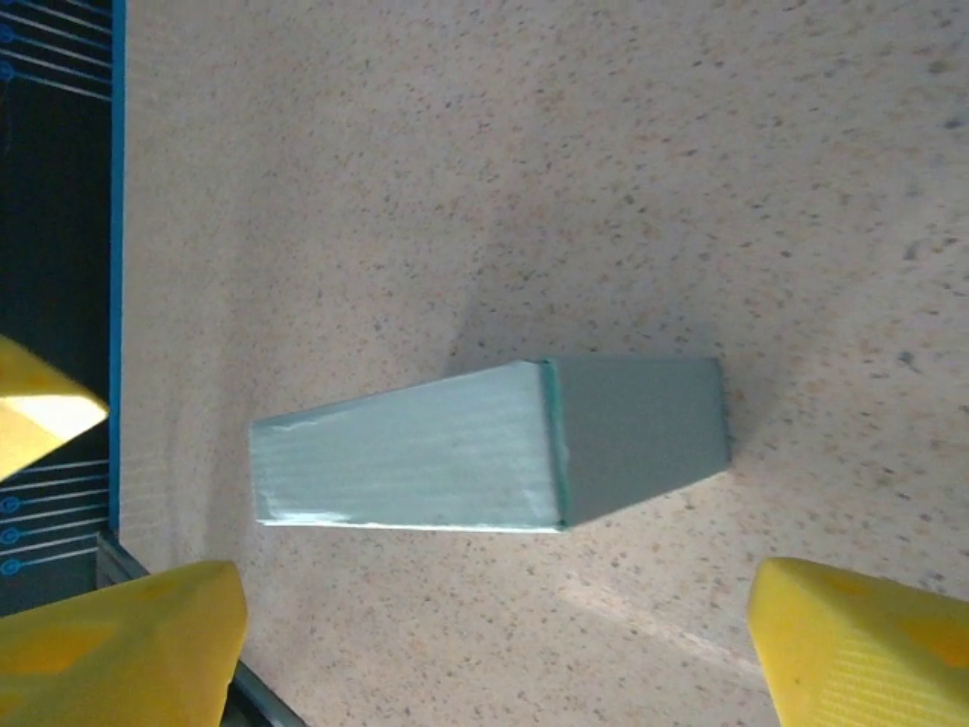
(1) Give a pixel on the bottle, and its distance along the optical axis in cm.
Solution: no bottle in view
